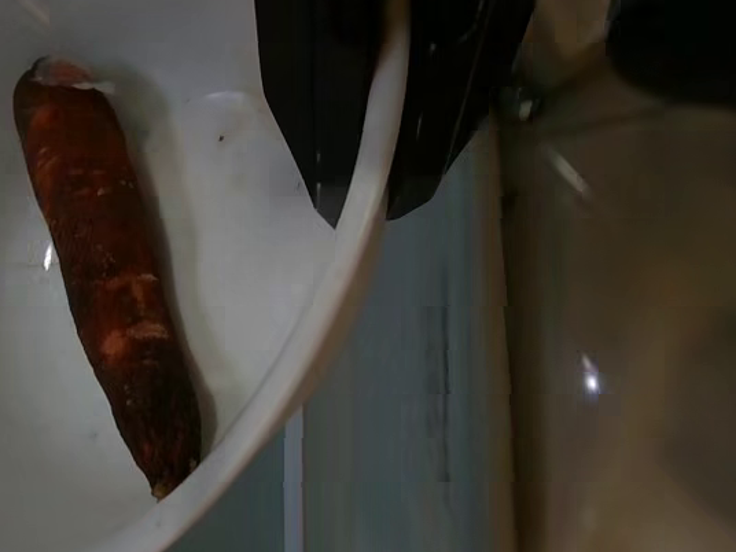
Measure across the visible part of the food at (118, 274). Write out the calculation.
Physical size: about 2.2 cm
Edges: (66, 290), (158, 262)
Apparent size = sqrt((158 - 66)^2 + (290 - 262)^2) = 96 px
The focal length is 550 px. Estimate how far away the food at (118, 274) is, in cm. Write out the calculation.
Depth = focal length * physical size / apparent size = 550 * 2.2 / 96 = 12.6 cm
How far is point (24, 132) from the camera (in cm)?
14.6
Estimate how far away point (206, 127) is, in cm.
14.2
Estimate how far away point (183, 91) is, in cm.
14.7
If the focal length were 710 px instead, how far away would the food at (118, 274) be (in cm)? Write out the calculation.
Depth = focal length * physical size / apparent size = 710 * 2.2 / 96 = 16.3 cm
